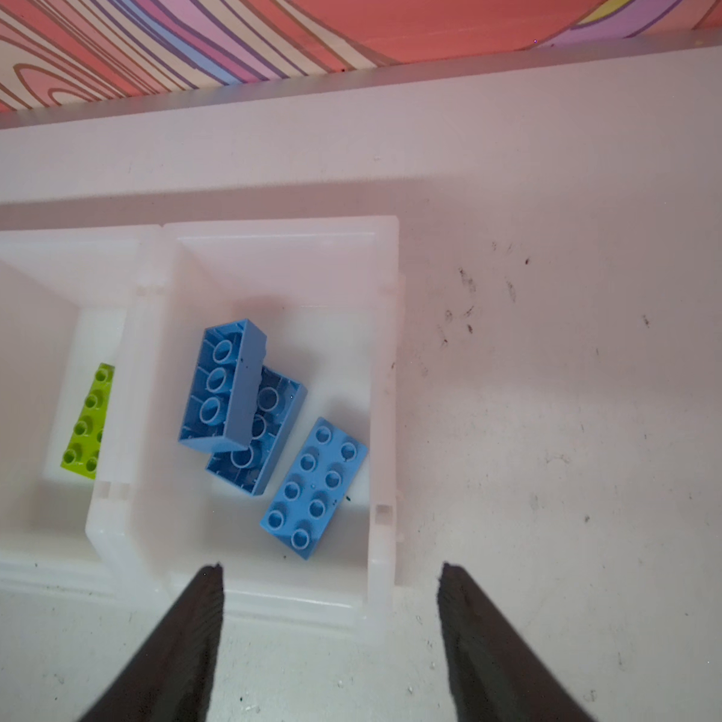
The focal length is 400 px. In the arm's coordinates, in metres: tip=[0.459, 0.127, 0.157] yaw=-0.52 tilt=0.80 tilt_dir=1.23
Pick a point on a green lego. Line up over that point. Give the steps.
Green lego: at (80, 457)
Going straight down, the gripper lands at: (366, 539)
Offset right in the picture: about -0.167 m
Offset up in the picture: about 0.043 m
Picture right, in the arm's axes = (cos(yaw), sin(yaw)) = (cos(-0.52), sin(-0.52)) = (0.868, -0.497)
Picture up, in the arm's axes = (-sin(yaw), cos(yaw)) = (0.497, 0.868)
Move = offset right * picture right + offset up * picture up = -0.167 * (0.868, -0.497) + 0.043 * (0.497, 0.868) = (-0.124, 0.120) m
New position = tip + move = (0.459, 0.127) + (-0.124, 0.120) = (0.335, 0.247) m
Length of the move = sqrt((-0.124)^2 + 0.120^2) = 0.173 m
Lined up already (within 0.02 m)? 0.173 >= 0.02, so no
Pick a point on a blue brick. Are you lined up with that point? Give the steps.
Blue brick: at (221, 402)
Going straight down, the gripper lands at: (366, 539)
Offset right in the picture: about -0.066 m
Offset up in the picture: about 0.063 m
Picture right, in the arm's axes = (cos(yaw), sin(yaw)) = (cos(-0.52), sin(-0.52)) = (0.868, -0.497)
Picture up, in the arm's axes = (-sin(yaw), cos(yaw)) = (0.497, 0.868)
Move = offset right * picture right + offset up * picture up = -0.066 * (0.868, -0.497) + 0.063 * (0.497, 0.868) = (-0.026, 0.087) m
New position = tip + move = (0.459, 0.127) + (-0.026, 0.087) = (0.433, 0.214) m
Length of the move = sqrt((-0.026)^2 + 0.087^2) = 0.091 m
Lined up (within 0.02 m)? 0.091 >= 0.02, so no
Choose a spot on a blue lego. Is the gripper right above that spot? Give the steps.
Blue lego: at (325, 467)
Going straight down, the gripper lands at: (366, 539)
Offset right in the picture: about -0.019 m
Offset up in the picture: about 0.035 m
Picture right, in the arm's axes = (cos(yaw), sin(yaw)) = (cos(-0.52), sin(-0.52)) = (0.868, -0.497)
Picture up, in the arm's axes = (-sin(yaw), cos(yaw)) = (0.497, 0.868)
Move = offset right * picture right + offset up * picture up = -0.019 * (0.868, -0.497) + 0.035 * (0.497, 0.868) = (0.001, 0.040) m
New position = tip + move = (0.459, 0.127) + (0.001, 0.040) = (0.460, 0.167) m
Length of the move = sqrt(0.001^2 + 0.040^2) = 0.040 m
Lined up (within 0.02 m)? 0.040 >= 0.02, so no
